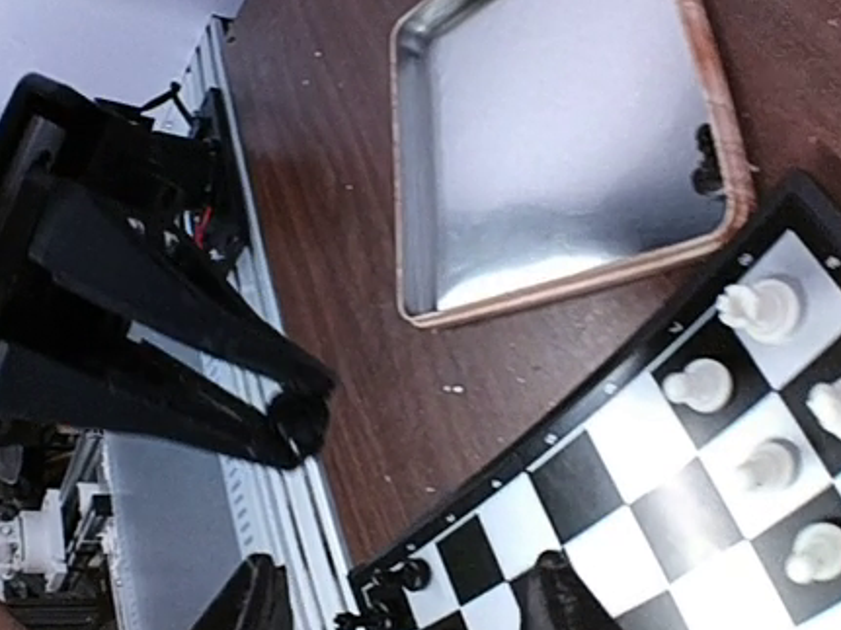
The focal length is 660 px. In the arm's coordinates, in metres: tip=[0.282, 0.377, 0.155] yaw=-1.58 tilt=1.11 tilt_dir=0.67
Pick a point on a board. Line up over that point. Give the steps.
Board: pixel (619, 482)
Going straight down, the gripper lands at: (737, 504)
Offset right in the image ≈ -0.042 m
Offset up in the image ≈ 0.011 m
Image right, in the arm's axes = (cos(yaw), sin(yaw)) = (cos(-1.58), sin(-1.58)) = (-0.009, -1.000)
Image up, in the arm's axes = (-sin(yaw), cos(yaw)) = (1.000, -0.009)
Move = offset right * image right + offset up * image up = -0.042 * (-0.009, -1.000) + 0.011 * (1.000, -0.009) = (0.011, 0.042) m
Target = tip + move = (0.282, 0.377) + (0.011, 0.042) = (0.293, 0.419) m
Length of the move = sqrt(0.011^2 + 0.042^2) = 0.043 m
Lined up before the move (within 0.02 m)? 0.043 >= 0.02, so no
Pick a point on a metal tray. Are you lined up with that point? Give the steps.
Metal tray: pixel (570, 160)
Going straight down, the gripper lands at: (737, 504)
Offset right in the image ≈ -0.058 m
Offset up in the image ≈ 0.135 m
Image right, in the arm's axes = (cos(yaw), sin(yaw)) = (cos(-1.58), sin(-1.58)) = (-0.009, -1.000)
Image up, in the arm's axes = (-sin(yaw), cos(yaw)) = (1.000, -0.009)
Move = offset right * image right + offset up * image up = -0.058 * (-0.009, -1.000) + 0.135 * (1.000, -0.009) = (0.136, 0.057) m
Target = tip + move = (0.282, 0.377) + (0.136, 0.057) = (0.418, 0.434) m
Length of the move = sqrt(0.136^2 + 0.057^2) = 0.147 m
Lined up (within 0.02 m)? 0.147 >= 0.02, so no
